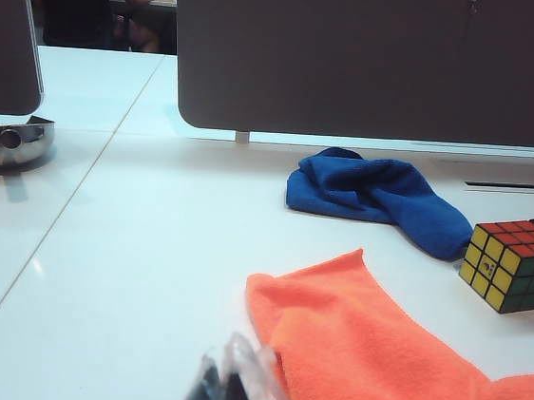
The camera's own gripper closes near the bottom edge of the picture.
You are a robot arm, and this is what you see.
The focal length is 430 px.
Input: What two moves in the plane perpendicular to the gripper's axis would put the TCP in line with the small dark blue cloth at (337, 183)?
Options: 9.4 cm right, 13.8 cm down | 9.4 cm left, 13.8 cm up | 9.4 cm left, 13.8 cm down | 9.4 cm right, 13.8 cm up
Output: 9.4 cm right, 13.8 cm down
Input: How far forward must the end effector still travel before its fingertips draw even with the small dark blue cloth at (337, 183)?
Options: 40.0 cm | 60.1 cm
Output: 40.0 cm
